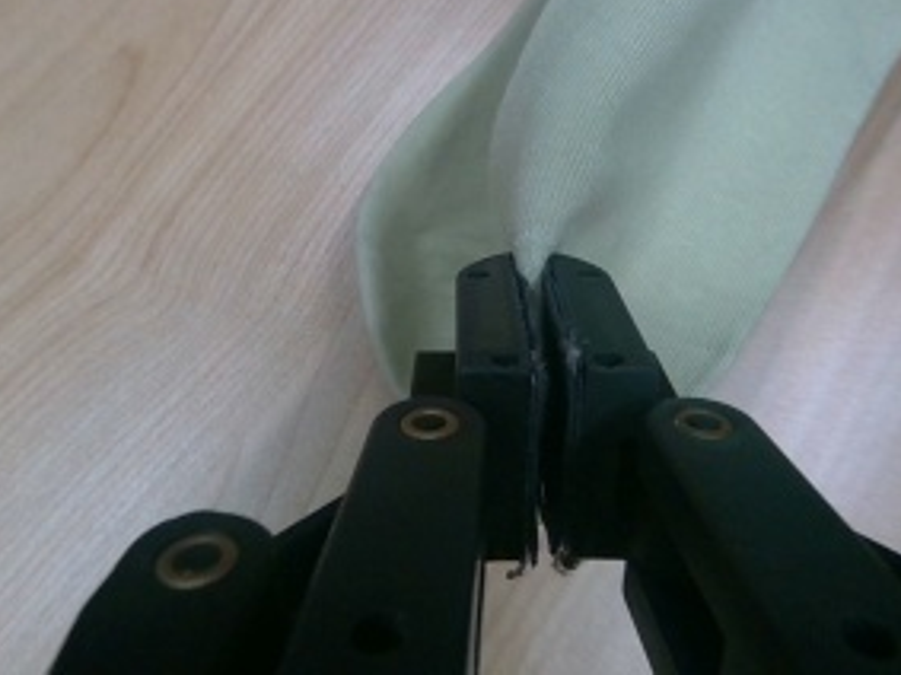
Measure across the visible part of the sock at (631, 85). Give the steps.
Actual size ≈ 9.2 cm
Edge pixels: (525, 10), (813, 215)
Size in the image = √((813 − 525)² + (215 − 10)²) = 354 px
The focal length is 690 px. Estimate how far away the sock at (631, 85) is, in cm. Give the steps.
Depth = focal length × actual size ÷ size in the image = 690 × 9.2 ÷ 354 = 17.9 cm
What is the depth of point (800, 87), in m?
0.171
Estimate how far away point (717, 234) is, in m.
0.162
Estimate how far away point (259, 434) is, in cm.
15.8
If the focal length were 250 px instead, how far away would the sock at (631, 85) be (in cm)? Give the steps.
Depth = focal length × actual size ÷ size in the image = 250 × 9.2 ÷ 354 = 6.5 cm
